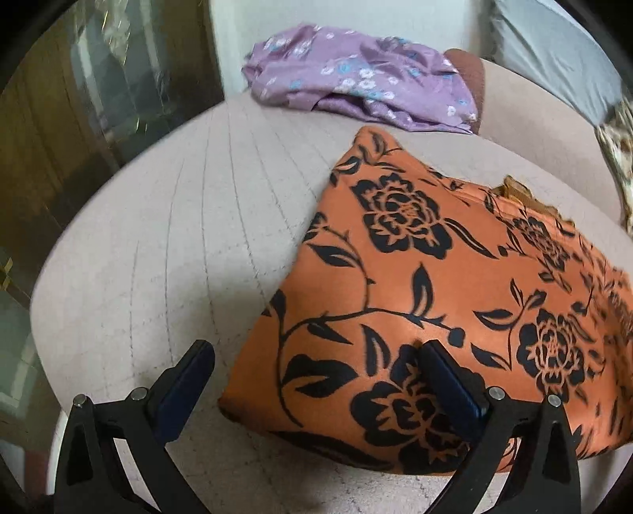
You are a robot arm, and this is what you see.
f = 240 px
Quick one: depth of the pale quilted cushion at (166, 222)? About 20.3 cm.
Quick one: depth of the spot at (338, 143)? About 29.2 cm.
Quick one: depth of the spot at (423, 85)? About 33.4 cm.
